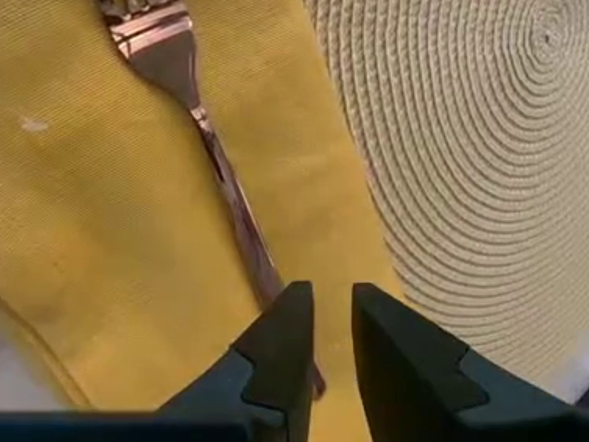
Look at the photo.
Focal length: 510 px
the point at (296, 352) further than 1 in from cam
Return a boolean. True
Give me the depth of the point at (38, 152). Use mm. 115 mm.
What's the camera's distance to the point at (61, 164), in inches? 4.7 in.
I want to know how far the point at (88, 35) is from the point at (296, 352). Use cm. 8.9 cm.
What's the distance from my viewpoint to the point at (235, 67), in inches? 5.4 in.
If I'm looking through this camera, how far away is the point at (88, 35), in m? 0.115 m.
